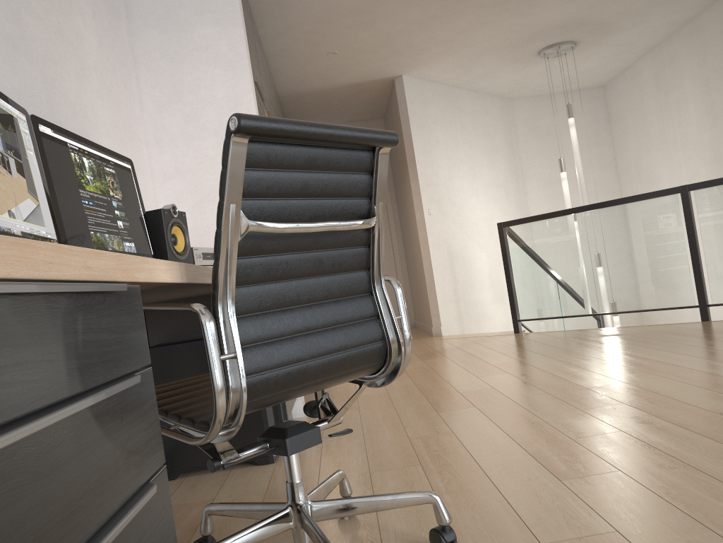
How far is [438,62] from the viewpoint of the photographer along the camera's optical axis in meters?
6.21

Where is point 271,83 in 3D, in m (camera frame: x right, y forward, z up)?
(-0.76, 5.29, 1.58)

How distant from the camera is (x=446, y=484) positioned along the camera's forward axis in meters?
1.93

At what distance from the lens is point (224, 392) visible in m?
1.14

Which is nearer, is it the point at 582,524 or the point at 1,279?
the point at 1,279

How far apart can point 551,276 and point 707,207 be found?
4.31 feet

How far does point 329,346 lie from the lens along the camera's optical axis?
1383 mm

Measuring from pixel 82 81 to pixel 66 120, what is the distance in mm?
322

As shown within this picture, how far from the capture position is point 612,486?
1711 mm

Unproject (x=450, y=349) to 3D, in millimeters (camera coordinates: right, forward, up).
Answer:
(734, 5186, -646)

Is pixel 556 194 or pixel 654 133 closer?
pixel 654 133

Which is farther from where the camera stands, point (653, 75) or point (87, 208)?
point (653, 75)

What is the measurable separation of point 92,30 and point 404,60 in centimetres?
375

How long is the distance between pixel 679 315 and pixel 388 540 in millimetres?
6605

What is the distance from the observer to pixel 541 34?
587cm

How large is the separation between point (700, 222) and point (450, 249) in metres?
2.61

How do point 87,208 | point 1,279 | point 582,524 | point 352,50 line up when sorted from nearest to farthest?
point 1,279
point 582,524
point 87,208
point 352,50

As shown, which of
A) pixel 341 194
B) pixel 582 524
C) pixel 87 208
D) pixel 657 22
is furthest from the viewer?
pixel 657 22

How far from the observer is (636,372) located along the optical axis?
314 centimetres

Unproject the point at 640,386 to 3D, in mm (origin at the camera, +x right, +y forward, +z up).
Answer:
(1263, 2839, -520)

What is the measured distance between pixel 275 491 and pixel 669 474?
1.23 meters

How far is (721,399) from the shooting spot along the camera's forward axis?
2.42 metres

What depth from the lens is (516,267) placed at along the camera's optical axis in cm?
556
